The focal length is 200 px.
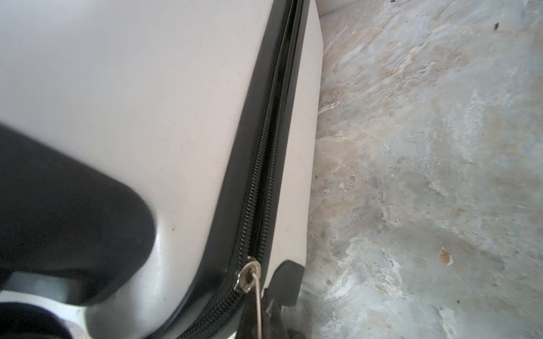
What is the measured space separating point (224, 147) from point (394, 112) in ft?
0.654

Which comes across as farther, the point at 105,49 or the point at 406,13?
the point at 406,13

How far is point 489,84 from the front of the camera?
0.193 m

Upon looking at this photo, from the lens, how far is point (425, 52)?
0.773ft

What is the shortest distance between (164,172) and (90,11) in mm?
51

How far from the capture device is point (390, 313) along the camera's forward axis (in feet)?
0.512

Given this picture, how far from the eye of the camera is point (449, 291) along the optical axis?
0.147 metres

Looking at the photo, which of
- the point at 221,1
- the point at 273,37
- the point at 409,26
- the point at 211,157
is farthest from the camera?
the point at 409,26

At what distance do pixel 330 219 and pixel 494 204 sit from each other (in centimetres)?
11.5

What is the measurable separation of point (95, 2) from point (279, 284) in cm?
15.5

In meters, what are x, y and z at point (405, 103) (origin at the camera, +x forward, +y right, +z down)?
(0.222, 0.133, -0.061)

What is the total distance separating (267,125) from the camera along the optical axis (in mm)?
125

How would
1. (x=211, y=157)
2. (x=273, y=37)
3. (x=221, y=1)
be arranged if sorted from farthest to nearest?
(x=273, y=37)
(x=221, y=1)
(x=211, y=157)

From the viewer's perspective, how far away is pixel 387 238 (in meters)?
0.178

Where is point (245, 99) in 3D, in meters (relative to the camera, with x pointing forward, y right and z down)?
(0.115, -0.015, -0.035)

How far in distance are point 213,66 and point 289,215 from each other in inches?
4.20

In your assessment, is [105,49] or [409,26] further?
[409,26]

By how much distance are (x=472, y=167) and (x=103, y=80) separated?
23.8cm

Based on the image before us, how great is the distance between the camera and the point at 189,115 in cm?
8.3

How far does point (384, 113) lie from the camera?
0.228 meters

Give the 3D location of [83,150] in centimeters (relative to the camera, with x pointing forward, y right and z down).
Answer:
(5.5, -5.4, -0.5)

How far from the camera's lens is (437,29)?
0.788 ft

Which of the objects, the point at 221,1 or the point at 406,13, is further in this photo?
the point at 406,13
